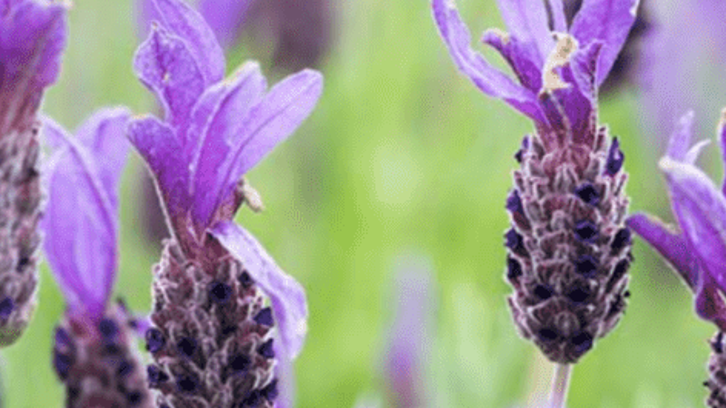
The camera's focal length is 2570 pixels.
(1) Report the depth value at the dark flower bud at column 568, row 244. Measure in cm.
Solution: about 26.0 cm
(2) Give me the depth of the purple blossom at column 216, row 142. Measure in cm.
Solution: about 24.5 cm
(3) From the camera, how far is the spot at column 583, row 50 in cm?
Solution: about 25.0 cm
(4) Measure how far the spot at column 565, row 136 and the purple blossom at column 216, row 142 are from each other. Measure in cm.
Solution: about 3.7 cm
